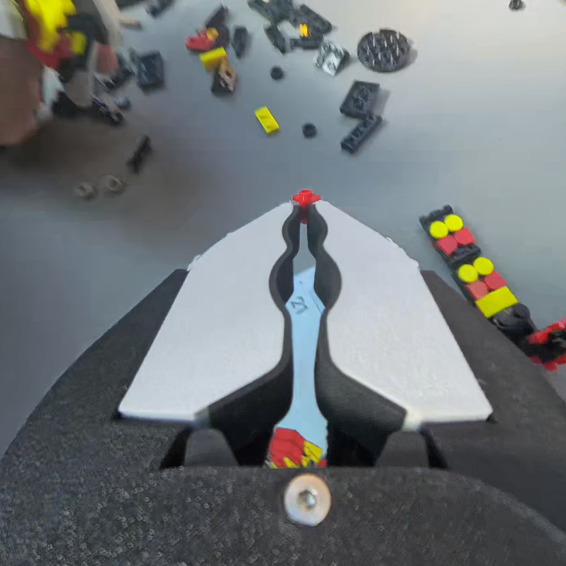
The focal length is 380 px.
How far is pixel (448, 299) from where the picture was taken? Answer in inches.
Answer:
around 3.4 in
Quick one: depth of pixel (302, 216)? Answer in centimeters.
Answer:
around 13.0 cm
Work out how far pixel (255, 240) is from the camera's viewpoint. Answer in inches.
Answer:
around 4.1 in
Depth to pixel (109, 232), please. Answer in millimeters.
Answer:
around 212 mm
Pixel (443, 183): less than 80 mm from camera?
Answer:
no
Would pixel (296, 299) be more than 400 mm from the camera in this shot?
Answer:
no
